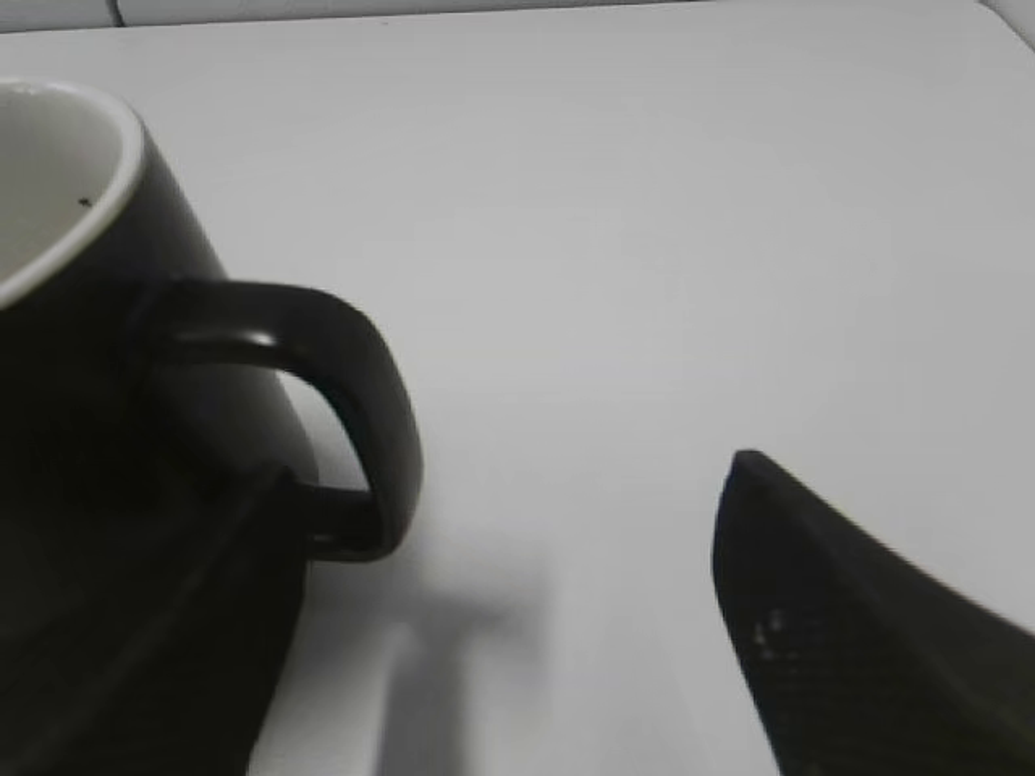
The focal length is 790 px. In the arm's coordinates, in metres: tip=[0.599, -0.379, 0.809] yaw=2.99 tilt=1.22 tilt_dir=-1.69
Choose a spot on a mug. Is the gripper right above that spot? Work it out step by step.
Mug: pixel (81, 371)
Going straight down, the gripper lands at: (533, 651)
Error right in the image ≈ -0.050 m
Error up in the image ≈ 0.001 m
Image right, in the arm's axes = (cos(yaw), sin(yaw)) = (cos(2.99), sin(2.99)) = (-0.989, 0.151)
Image up, in the arm's axes = (-sin(yaw), cos(yaw)) = (-0.151, -0.989)
Move = error right * image right + error up * image up = -0.050 * (-0.989, 0.151) + 0.001 * (-0.151, -0.989) = (0.049, -0.009) m
New position = tip + move = (0.599, -0.379) + (0.049, -0.009) = (0.648, -0.388) m
Length of the move = sqrt(0.049^2 + (-0.009)^2) = 0.050 m
Lined up (within 0.02 m)? 0.050 >= 0.02, so no
